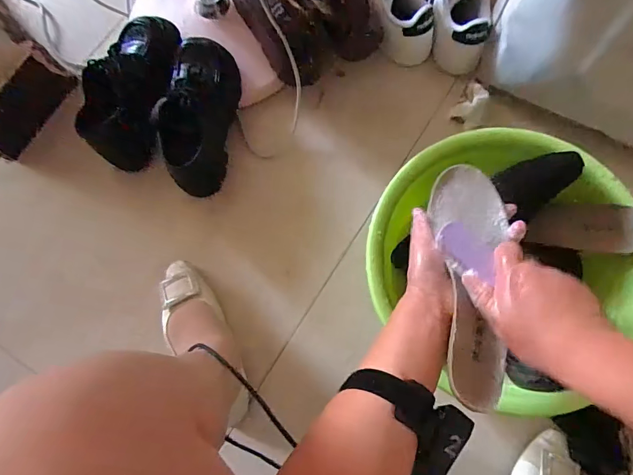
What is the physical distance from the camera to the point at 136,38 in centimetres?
67.7

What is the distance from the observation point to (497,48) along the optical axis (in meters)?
0.66

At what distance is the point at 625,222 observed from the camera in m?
0.50

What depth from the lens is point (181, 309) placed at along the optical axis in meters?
0.62

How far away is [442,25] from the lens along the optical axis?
709 millimetres

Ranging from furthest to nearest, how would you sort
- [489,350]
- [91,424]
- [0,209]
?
[0,209] → [489,350] → [91,424]

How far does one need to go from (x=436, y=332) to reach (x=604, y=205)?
32.9cm

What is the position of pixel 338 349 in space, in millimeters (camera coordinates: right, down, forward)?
(35, 175, 639)

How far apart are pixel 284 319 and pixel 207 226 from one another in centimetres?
20.6

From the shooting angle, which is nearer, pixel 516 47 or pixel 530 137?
pixel 530 137

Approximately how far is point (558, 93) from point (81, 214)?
3.173ft

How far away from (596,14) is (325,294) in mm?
514

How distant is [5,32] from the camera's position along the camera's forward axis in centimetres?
64.9

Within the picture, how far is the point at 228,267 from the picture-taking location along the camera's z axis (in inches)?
26.20

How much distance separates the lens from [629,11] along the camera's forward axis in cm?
45.1

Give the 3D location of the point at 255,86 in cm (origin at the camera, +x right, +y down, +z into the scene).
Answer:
(-10.6, -26.4, 72.0)

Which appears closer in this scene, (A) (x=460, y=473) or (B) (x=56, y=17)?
(A) (x=460, y=473)

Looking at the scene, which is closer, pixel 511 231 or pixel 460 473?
pixel 511 231

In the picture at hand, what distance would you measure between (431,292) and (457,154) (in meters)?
0.23

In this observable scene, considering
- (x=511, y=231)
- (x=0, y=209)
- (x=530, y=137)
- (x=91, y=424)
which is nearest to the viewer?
(x=91, y=424)

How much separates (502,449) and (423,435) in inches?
14.13

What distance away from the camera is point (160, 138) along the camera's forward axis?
0.62 meters

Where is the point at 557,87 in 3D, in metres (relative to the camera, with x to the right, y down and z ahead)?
(0.360, -0.223, 0.597)
